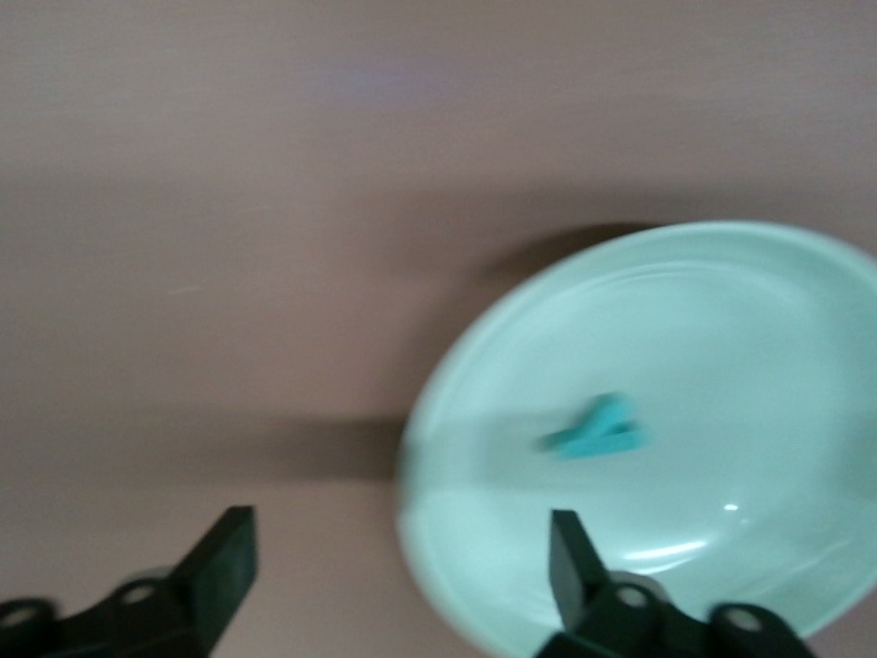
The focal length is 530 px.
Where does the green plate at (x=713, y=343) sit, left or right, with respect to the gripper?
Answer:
right
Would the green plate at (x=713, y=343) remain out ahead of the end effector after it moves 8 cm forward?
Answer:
no
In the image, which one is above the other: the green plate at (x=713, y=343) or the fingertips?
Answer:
the green plate at (x=713, y=343)
